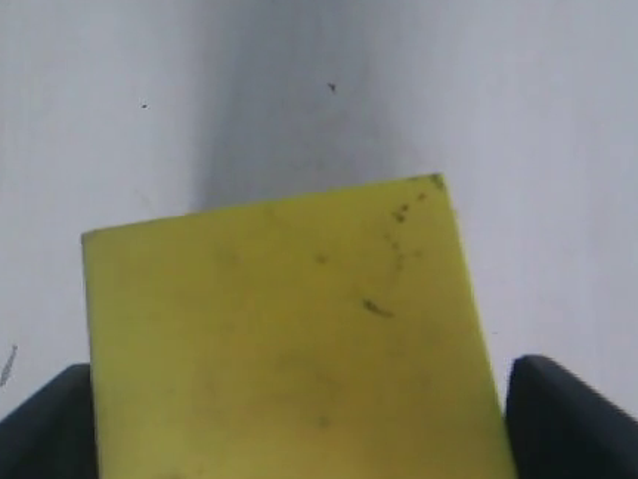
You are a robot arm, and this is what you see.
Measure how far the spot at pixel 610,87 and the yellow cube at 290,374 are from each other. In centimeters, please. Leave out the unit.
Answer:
21.4
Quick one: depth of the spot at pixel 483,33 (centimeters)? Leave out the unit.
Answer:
27.9
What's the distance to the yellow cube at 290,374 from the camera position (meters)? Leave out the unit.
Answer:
0.111
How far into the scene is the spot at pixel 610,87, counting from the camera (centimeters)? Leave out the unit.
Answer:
27.5
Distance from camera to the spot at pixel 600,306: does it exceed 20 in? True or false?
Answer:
False.
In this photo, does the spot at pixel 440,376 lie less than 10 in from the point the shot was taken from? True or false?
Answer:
True.
